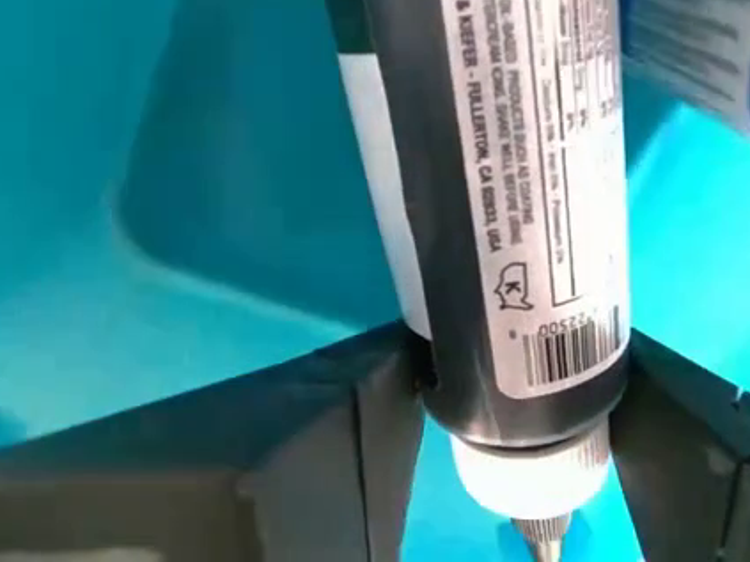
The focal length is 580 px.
how much to move the arm left or right and up or down so it lines up with the bottle @ column 506, row 174
[cm] left by 0.5 / up by 3.8
